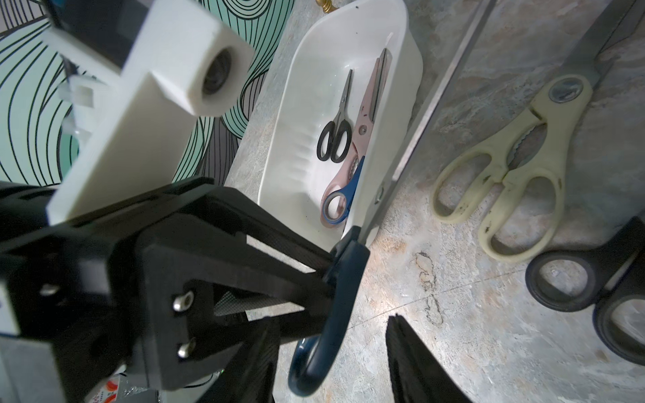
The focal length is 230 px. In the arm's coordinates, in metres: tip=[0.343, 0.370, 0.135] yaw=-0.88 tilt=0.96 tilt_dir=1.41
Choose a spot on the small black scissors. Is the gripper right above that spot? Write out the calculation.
Small black scissors: pixel (334, 139)
Going straight down, the gripper lands at: (329, 328)
Offset right in the image ~ -0.113 m (measured in the arm's xy plane; from this camera angle, the point appears right of the landing spot)
Offset up in the image ~ 0.160 m
Image right, in the arm's axes = (cos(yaw), sin(yaw)) = (cos(-0.88), sin(-0.88)) = (0.637, -0.771)
Image up, in the arm's axes = (-sin(yaw), cos(yaw)) = (0.771, 0.637)
Move = offset right * image right + offset up * image up = -0.113 * (0.637, -0.771) + 0.160 * (0.771, 0.637) = (0.051, 0.189) m
Target = tip + move = (0.343, 0.370) + (0.051, 0.189) = (0.394, 0.559) m
Length of the move = sqrt(0.051**2 + 0.189**2) = 0.196 m
Lined up (within 0.02 m)? 0.196 >= 0.02, so no
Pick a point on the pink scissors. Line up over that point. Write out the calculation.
Pink scissors: pixel (365, 122)
Going straight down, the gripper lands at: (329, 328)
Offset right in the image ~ -0.058 m (measured in the arm's xy plane; from this camera angle, the point appears right of the landing spot)
Offset up in the image ~ 0.158 m
Image right, in the arm's axes = (cos(yaw), sin(yaw)) = (cos(-0.88), sin(-0.88)) = (0.637, -0.771)
Image up, in the arm's axes = (-sin(yaw), cos(yaw)) = (0.771, 0.637)
Move = offset right * image right + offset up * image up = -0.058 * (0.637, -0.771) + 0.158 * (0.771, 0.637) = (0.085, 0.145) m
Target = tip + move = (0.343, 0.370) + (0.085, 0.145) = (0.428, 0.515) m
Length of the move = sqrt(0.085**2 + 0.145**2) = 0.168 m
Lined up already (within 0.02 m)? 0.168 >= 0.02, so no
